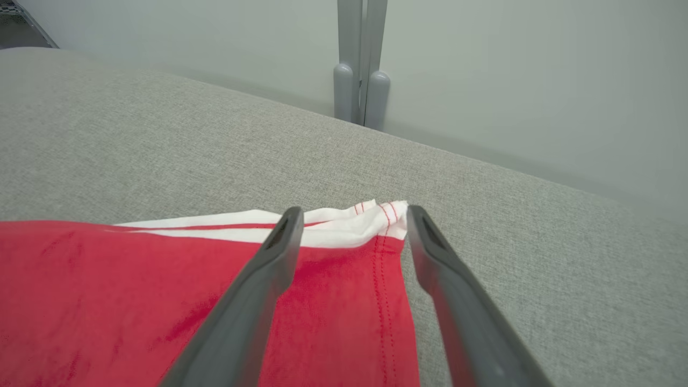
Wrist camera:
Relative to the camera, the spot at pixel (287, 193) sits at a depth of 19.6 centimetres.
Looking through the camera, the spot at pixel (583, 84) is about 36.8 centimetres away.
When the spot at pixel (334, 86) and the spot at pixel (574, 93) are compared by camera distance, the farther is the spot at pixel (334, 86).
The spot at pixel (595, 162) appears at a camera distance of 45.6 centimetres.
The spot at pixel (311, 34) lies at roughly 46.7 centimetres from the camera.
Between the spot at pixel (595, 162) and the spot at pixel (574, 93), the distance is 15.7 centimetres.
